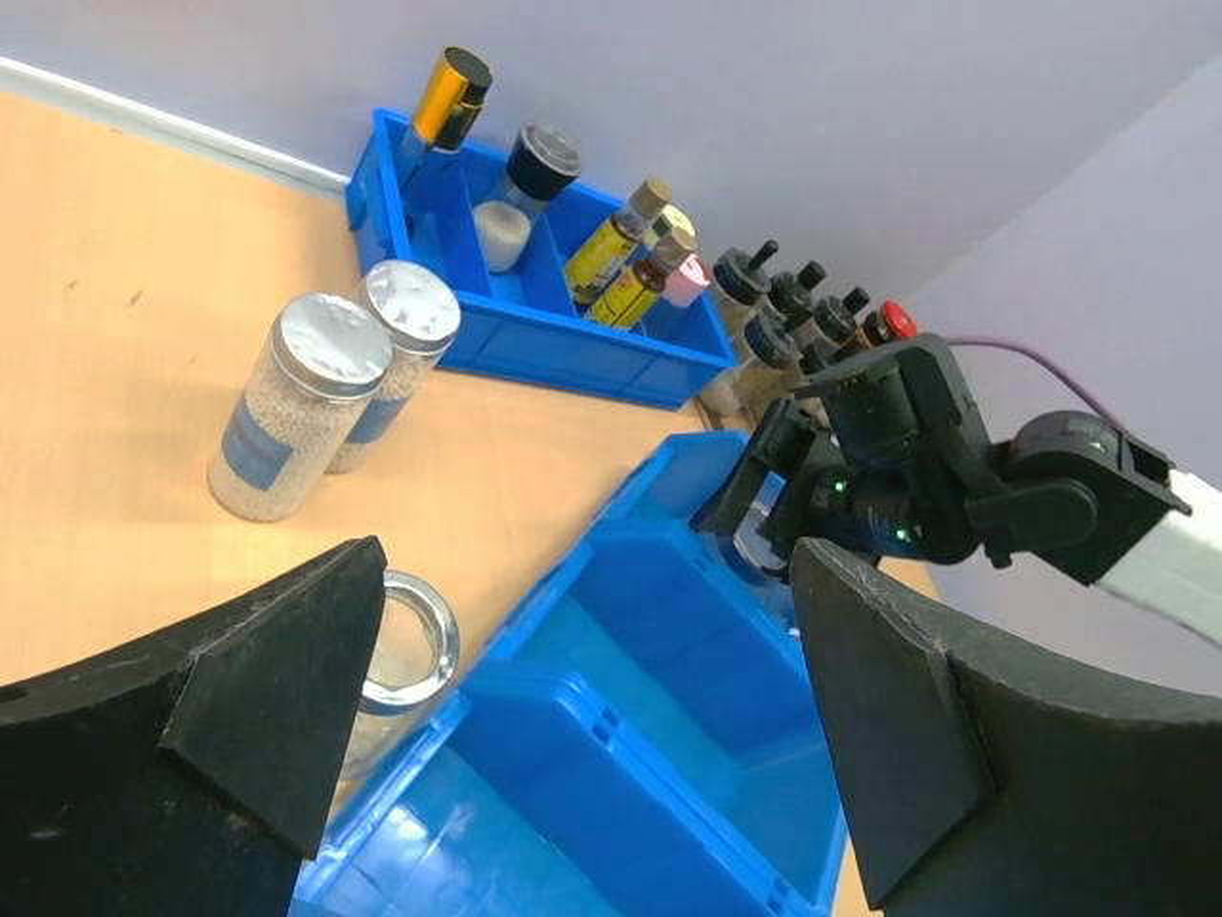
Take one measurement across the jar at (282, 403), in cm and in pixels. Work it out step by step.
Physical span ~ 5.4 cm
Endpoints: (246, 386), (346, 433)
Apparent span = sqrt((346 - 246)**2 + (433 - 386)**2) = 110 px
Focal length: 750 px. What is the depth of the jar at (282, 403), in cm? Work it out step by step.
Distance from the camera = focal length * physical span / apparent span = 750 * 5.4 / 110 = 36.8 cm
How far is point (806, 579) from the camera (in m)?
0.143
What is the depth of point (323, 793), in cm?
12.1
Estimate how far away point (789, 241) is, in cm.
88.3
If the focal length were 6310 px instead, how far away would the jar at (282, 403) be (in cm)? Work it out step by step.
Distance from the camera = focal length * physical span / apparent span = 6310 * 5.4 / 110 = 309.8 cm
